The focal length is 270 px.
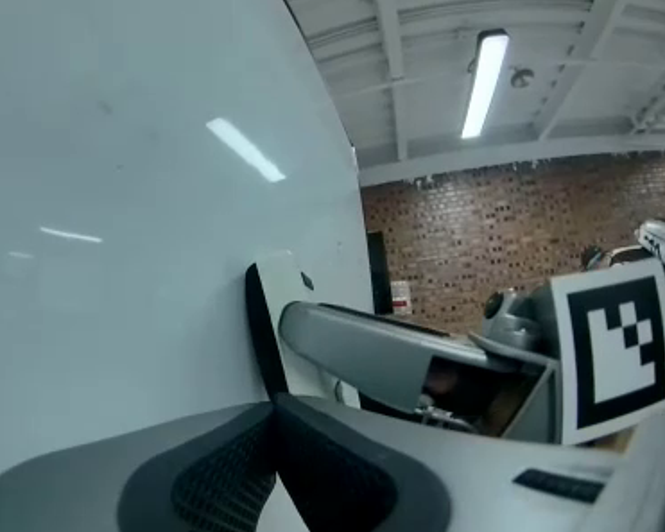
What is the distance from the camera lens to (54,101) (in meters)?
0.05

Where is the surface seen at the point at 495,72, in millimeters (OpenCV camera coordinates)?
(1004, -1109, 1337)

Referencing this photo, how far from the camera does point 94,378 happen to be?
6.3cm

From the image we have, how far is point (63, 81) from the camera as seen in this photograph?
54mm

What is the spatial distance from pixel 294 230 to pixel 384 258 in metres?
1.74

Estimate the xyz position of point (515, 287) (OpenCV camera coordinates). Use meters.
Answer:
(1.577, 0.177, 2.208)

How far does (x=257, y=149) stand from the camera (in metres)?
0.20

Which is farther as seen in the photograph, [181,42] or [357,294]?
[357,294]

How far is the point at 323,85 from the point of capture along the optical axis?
0.57 m

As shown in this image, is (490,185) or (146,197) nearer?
(146,197)

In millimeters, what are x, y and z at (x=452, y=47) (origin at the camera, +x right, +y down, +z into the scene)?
(837, -1386, 1465)

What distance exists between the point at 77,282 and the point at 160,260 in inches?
1.51

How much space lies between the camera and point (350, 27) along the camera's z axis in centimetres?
129.6

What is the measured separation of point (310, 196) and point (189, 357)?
265 millimetres

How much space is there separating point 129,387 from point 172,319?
0.115 ft

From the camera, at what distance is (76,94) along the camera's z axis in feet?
0.20

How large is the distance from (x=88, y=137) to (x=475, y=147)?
294.9 cm

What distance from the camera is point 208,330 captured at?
0.414 ft

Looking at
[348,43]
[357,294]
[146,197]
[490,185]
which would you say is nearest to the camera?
[146,197]

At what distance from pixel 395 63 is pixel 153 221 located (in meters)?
1.90

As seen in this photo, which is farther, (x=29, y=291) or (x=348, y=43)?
(x=348, y=43)

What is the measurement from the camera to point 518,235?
7.351 ft

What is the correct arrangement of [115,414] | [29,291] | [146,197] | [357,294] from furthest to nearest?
1. [357,294]
2. [146,197]
3. [115,414]
4. [29,291]
